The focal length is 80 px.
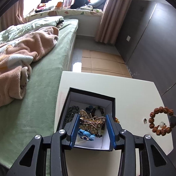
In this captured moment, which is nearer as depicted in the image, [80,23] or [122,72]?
[122,72]

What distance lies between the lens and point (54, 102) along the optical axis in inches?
8.32

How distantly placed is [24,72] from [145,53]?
1081 mm

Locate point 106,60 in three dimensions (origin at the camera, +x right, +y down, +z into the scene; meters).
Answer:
(0.268, -0.403, 1.150)

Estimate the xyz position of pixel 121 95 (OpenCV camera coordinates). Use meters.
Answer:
(0.110, 0.023, 0.258)

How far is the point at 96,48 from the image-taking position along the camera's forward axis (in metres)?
1.34

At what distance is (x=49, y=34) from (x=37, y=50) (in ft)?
0.62

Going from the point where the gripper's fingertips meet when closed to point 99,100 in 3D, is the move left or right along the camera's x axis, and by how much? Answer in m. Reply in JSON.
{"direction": "right", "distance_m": 0.021}

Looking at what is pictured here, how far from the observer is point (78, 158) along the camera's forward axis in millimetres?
134

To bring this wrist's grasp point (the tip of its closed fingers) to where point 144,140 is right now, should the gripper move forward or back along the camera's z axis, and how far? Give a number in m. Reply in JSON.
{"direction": "back", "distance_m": 0.077}

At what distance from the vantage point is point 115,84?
0.929 ft

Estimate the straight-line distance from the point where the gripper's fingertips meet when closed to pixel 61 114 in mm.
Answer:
58

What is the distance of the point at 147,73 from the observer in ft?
2.44

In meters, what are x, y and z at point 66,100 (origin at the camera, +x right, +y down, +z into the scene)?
(-0.044, 0.025, 0.161)

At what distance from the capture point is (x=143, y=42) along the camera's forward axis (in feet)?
2.47

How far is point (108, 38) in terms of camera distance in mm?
1344

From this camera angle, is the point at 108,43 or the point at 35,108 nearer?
the point at 35,108

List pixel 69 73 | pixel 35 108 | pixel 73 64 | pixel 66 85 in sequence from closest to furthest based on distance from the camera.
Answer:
pixel 35 108 → pixel 66 85 → pixel 69 73 → pixel 73 64

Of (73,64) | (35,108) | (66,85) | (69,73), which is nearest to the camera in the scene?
(35,108)

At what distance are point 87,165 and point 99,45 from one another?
1.66 m

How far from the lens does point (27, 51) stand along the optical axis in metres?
0.25

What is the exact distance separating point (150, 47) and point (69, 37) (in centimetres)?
82.9

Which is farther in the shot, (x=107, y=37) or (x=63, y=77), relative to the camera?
(x=107, y=37)

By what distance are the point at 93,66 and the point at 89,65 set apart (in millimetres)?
50

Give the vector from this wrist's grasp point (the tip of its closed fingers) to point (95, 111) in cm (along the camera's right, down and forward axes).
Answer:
(1.4, 1.7, 8.1)

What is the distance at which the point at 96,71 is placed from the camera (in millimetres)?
977

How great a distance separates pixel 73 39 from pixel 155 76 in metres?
0.87
